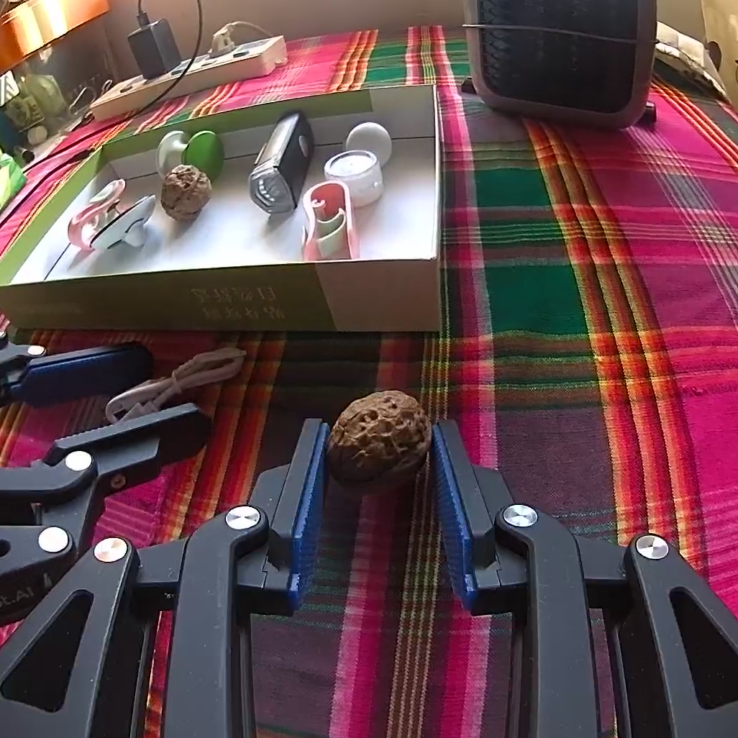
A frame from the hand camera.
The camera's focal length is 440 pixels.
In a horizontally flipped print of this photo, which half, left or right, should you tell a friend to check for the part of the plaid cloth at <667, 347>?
left

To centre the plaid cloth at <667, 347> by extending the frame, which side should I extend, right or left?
right

